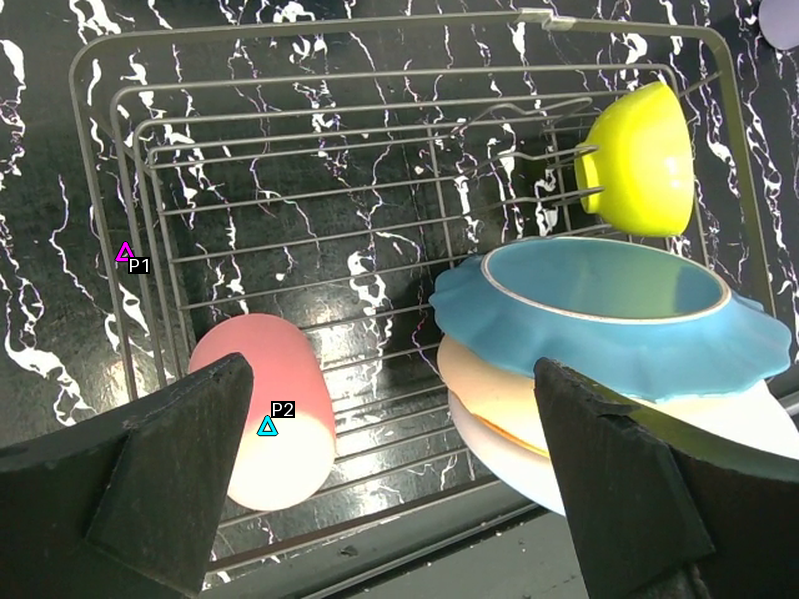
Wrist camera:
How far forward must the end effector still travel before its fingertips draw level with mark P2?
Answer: 1.2 cm.
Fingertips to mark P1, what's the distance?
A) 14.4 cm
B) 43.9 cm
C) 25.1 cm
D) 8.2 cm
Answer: C)
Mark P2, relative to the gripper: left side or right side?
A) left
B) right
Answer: A)
